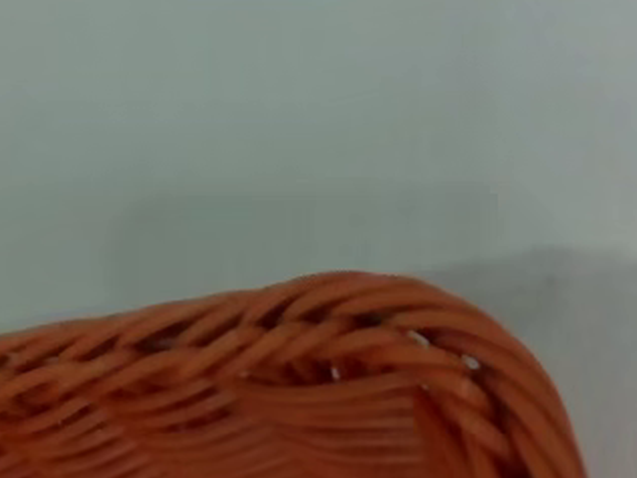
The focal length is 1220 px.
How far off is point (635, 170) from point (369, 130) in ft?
0.220

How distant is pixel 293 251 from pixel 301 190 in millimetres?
17

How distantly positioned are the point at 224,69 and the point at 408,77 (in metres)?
0.054

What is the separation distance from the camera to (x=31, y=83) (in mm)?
369

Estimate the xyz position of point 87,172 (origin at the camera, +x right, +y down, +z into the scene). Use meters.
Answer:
(-0.067, -0.019, 0.349)

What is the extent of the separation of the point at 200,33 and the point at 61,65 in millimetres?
47

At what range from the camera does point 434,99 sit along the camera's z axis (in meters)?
0.317

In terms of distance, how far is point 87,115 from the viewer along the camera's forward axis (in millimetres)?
356

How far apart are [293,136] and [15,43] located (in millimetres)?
106

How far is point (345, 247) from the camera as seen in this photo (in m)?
0.312

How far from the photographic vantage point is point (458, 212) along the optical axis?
30.4cm

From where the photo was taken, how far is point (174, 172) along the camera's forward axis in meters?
0.338

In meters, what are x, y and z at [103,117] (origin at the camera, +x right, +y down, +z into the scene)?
(-0.063, -0.036, 0.354)

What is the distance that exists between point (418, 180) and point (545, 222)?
0.034 meters

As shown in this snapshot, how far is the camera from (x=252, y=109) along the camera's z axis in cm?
33.6

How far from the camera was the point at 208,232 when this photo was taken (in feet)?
1.073

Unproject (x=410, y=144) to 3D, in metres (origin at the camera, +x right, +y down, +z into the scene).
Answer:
(0.023, -0.024, 0.316)

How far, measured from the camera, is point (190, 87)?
1.136ft
